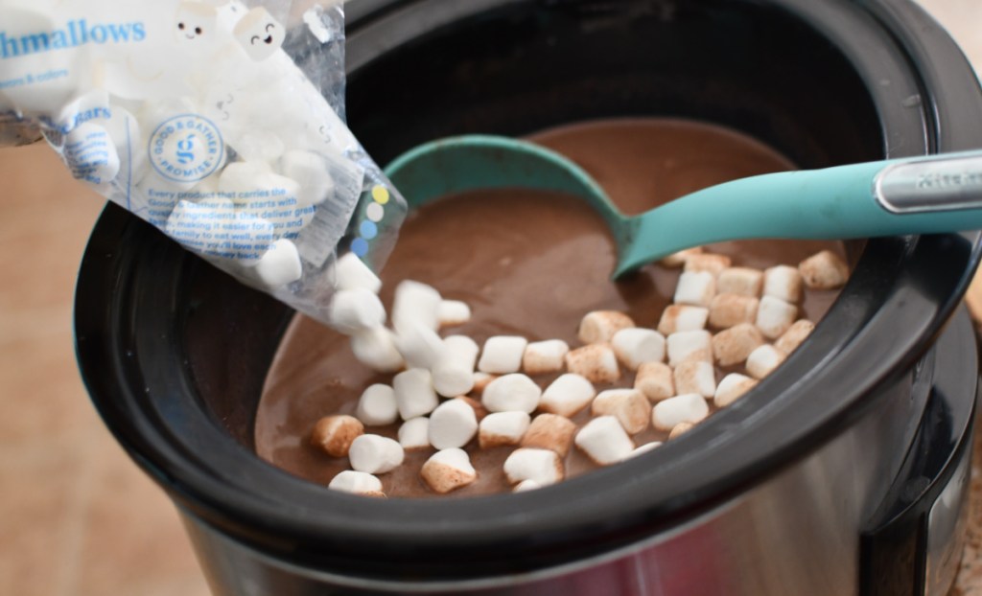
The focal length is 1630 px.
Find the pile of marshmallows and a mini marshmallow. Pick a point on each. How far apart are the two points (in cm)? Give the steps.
Pile of marshmallows: pixel (595, 362), depth ~ 44.7 cm
Mini marshmallow: pixel (512, 394), depth ~ 44.1 cm
Gap across the image ~ 2.4 cm
Depth gap = 44.7 - 44.1 = 0.6 cm
Total distance = sqrt(gap across the image**2 + depth gap**2) = sqrt(2.4**2 + 0.6**2) = 2.5 cm
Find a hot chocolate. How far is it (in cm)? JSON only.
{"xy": [523, 281], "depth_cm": 48.4}
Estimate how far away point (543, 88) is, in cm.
52.1
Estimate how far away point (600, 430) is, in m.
0.42
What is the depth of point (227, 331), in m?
0.45
